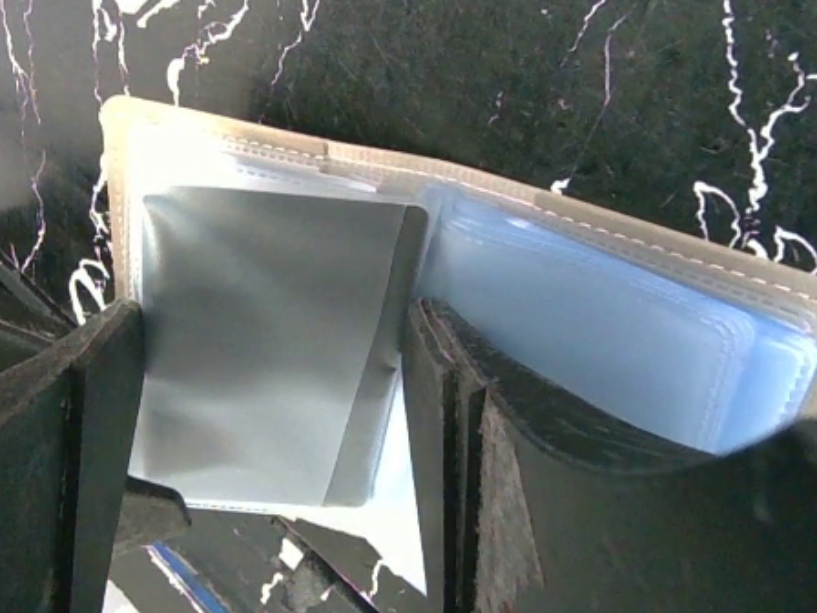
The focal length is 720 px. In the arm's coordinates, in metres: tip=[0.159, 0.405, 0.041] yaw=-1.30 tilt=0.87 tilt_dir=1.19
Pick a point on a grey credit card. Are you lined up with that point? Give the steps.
Grey credit card: at (276, 296)
Going straight down, the gripper lands at: (277, 312)
Offset right in the picture ≈ 0.002 m
Offset up in the picture ≈ 0.006 m
Picture right, in the arm's axes = (cos(yaw), sin(yaw)) = (cos(-1.30), sin(-1.30)) = (0.267, -0.964)
Picture up, in the arm's axes = (-sin(yaw), cos(yaw)) = (0.964, 0.267)
Move = offset right × picture right + offset up × picture up = 0.002 × (0.267, -0.964) + 0.006 × (0.964, 0.267) = (0.006, 0.000) m
Target = tip + move = (0.159, 0.405) + (0.006, 0.000) = (0.165, 0.405) m
Length of the move = √(0.006² + 0.000²) = 0.006 m
Lined up (within 0.02 m)? 0.006 < 0.02, so yes
